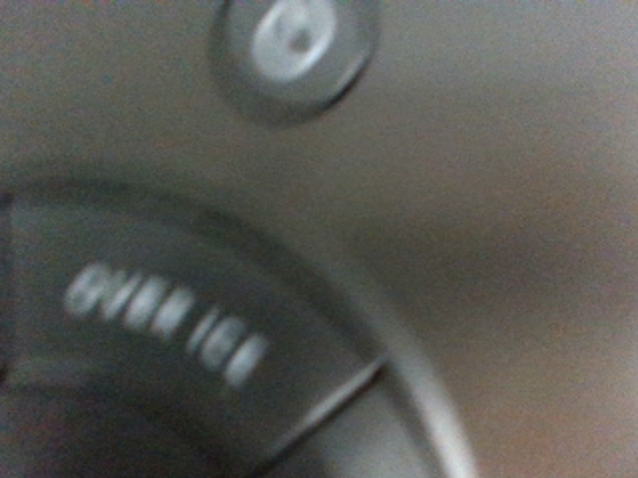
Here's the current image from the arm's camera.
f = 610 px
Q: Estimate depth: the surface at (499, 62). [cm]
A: 4.9
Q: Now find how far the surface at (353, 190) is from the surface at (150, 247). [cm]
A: 1.6
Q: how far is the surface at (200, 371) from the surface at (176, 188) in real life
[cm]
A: 1.4
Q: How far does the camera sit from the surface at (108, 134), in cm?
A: 4.8
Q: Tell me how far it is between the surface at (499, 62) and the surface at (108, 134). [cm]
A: 3.1
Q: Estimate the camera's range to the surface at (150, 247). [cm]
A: 4.7
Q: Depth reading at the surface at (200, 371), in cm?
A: 4.6
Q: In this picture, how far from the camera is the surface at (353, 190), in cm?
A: 4.8
